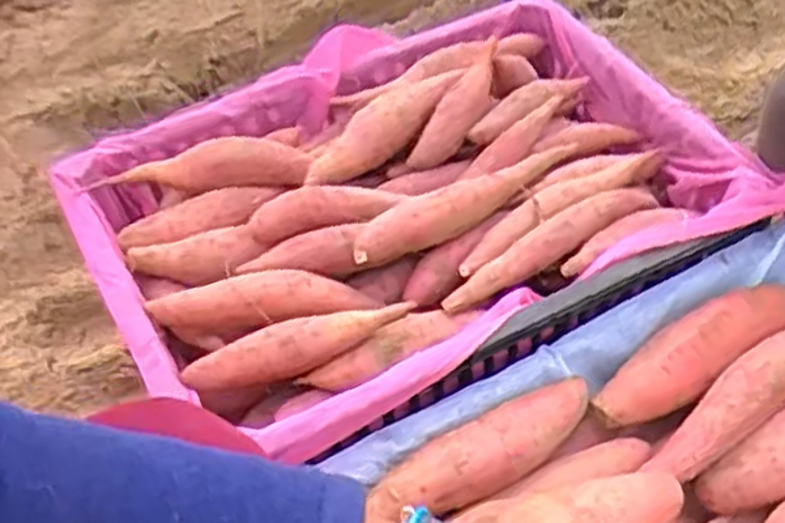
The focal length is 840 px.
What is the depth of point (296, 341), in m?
0.58
